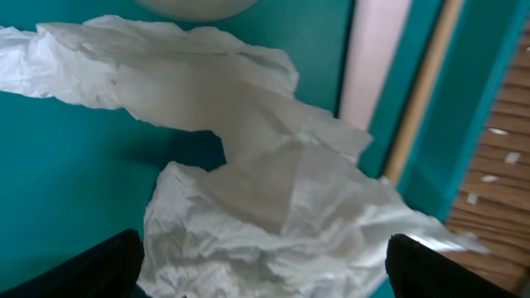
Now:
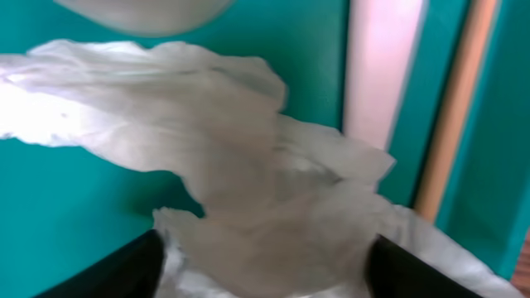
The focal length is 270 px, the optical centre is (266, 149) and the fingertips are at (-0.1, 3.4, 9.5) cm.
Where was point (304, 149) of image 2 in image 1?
[307, 125]
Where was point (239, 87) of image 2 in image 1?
[262, 70]
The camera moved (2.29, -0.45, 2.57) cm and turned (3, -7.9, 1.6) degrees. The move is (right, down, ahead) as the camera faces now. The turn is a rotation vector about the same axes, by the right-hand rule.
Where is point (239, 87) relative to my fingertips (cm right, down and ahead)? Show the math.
Same point in image 1: (262, 70)
Lens distortion: small
Without the rotation = (262, 70) rotated by (-3, 7.9, -1.6) degrees = (297, 84)
Parallax in x = 297 - 239 = 58 px
Pixels from centre = 297 - 266 = 31 px
Depth = (focal length * move right - pixels from centre * move ahead) / parallax = (270 * 2.29 - 31 * 2.57) / 58 = (618.3 - 79.67) / 58 = 538.63 / 58 = 9.3 cm
Right of the camera = (x - centre x) * depth / focal length = (239 - 266) * 9.3 / 270 = -0.9 cm
Down from the camera = (y - centre y) * depth / focal length = (87 - 149) * 9.3 / 270 = -2.1 cm
From the fingertips = (right, down, depth) - fingertips = (-0.9, -2.1, 9.3) - (-0.1, 3.4, 9.5) = (-0.8, -5.5, -0.2) cm
Would closing now pinch that exact spot? no
